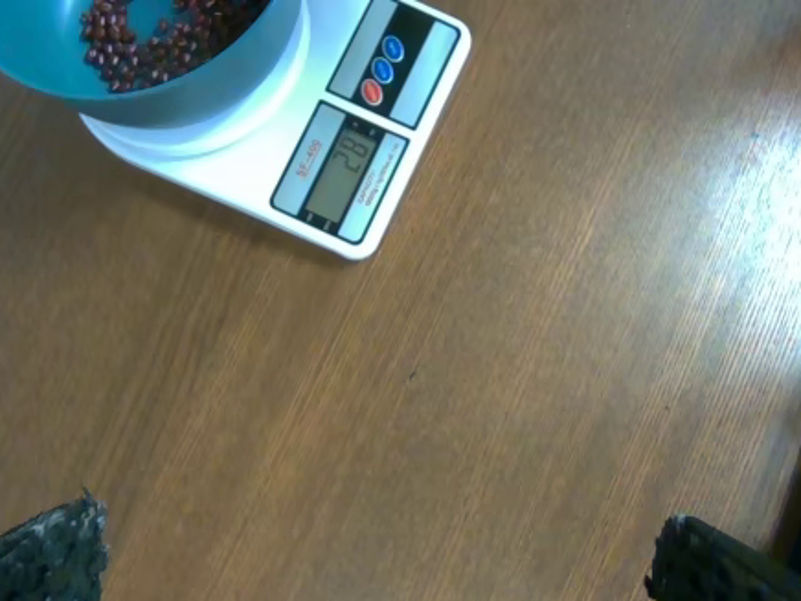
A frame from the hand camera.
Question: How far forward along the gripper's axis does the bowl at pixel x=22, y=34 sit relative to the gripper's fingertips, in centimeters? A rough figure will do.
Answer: 26 centimeters.

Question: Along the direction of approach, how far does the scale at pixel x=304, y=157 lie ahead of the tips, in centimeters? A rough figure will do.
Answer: 27 centimeters.

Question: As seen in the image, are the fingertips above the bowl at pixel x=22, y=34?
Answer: No.

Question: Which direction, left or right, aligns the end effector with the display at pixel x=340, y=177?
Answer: Left.

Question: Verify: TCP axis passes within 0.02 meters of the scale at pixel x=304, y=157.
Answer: No.

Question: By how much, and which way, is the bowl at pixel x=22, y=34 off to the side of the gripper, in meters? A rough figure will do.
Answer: Left: 0.18 meters.

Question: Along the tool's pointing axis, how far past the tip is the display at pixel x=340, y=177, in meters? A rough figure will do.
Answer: 0.26 meters.

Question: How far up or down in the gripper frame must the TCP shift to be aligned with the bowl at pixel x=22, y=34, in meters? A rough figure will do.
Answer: Up: 0.08 meters.

